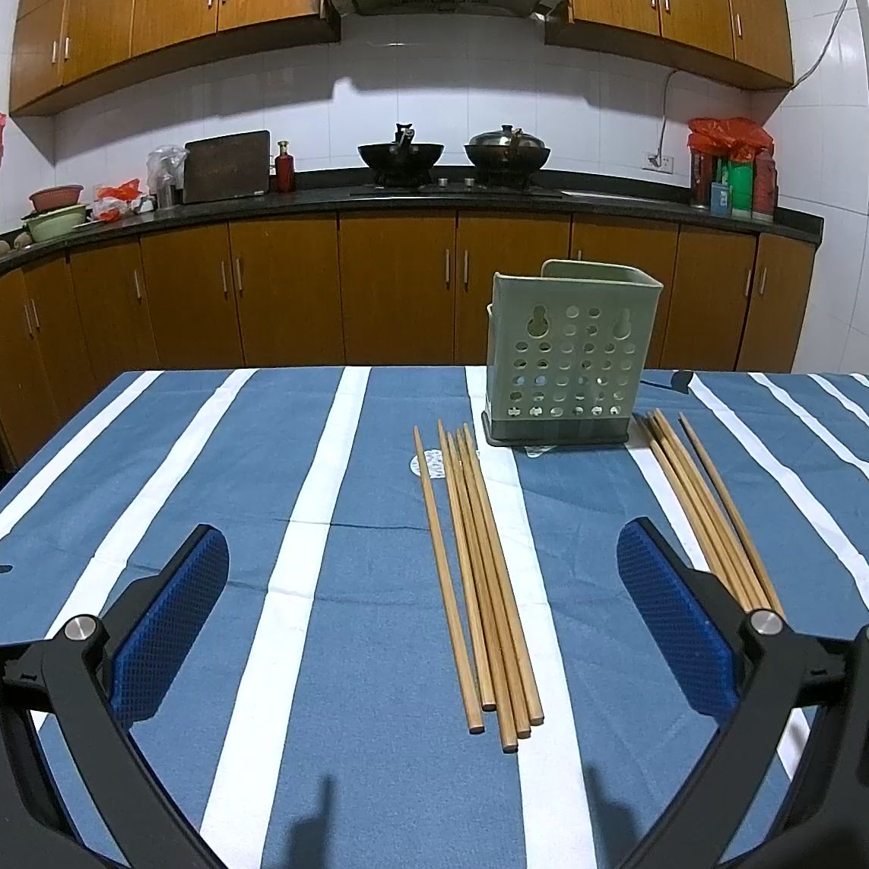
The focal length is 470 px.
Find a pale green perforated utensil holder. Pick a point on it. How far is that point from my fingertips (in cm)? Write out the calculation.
Where the fingertips would meet: pixel (422, 512), depth ≈ 13.1 cm
Pale green perforated utensil holder: pixel (570, 352), depth ≈ 34.9 cm
Forward = object depth − fingertip depth = 34.9 − 13.1 = 21.8 cm
Right of the fingertips ≈ 11.4 cm
Down from the fingertips ≈ -6.4 cm
Distance = √(forward² + right² + down²) = √(21.8² + 11.4² + (-6.4)²) = 25.4 cm
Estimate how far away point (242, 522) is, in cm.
29.7
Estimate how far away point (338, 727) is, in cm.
17.0
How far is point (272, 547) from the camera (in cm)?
27.8
